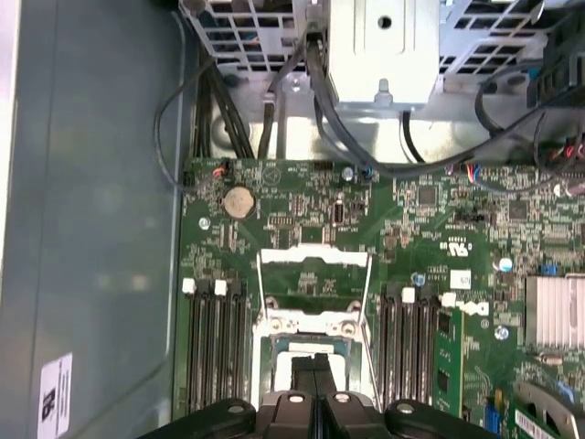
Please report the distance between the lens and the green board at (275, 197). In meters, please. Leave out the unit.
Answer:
0.242
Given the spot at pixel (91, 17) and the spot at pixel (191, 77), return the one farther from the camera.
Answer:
spot at pixel (191, 77)
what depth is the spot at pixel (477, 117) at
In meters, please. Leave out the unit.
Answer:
0.226
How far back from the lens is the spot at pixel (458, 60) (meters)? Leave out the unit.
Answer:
0.225
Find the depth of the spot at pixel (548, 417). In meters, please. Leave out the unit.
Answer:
0.179
